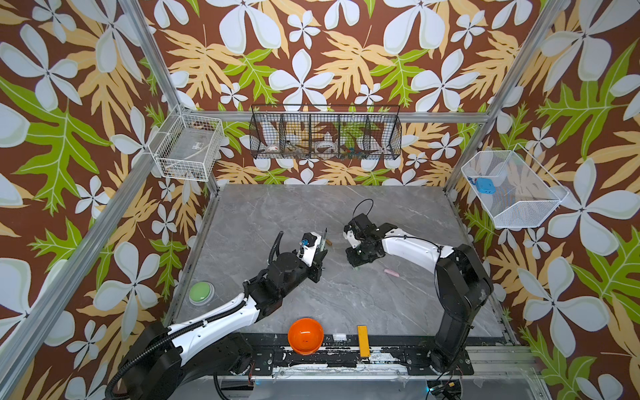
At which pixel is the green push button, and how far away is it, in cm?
(201, 293), 87.7 cm
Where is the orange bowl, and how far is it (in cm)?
(306, 335), 78.2 cm
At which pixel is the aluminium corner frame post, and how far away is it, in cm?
(545, 25), 71.8 cm
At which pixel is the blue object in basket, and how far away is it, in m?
(485, 185), 0.871 m
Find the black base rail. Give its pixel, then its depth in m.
(267, 354), 0.767 m
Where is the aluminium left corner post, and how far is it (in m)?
(164, 78), 0.829 m
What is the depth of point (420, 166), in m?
1.168
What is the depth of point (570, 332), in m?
0.637
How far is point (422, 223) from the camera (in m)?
1.103
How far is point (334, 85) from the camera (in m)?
0.875
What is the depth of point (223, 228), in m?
1.097
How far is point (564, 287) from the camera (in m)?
0.656
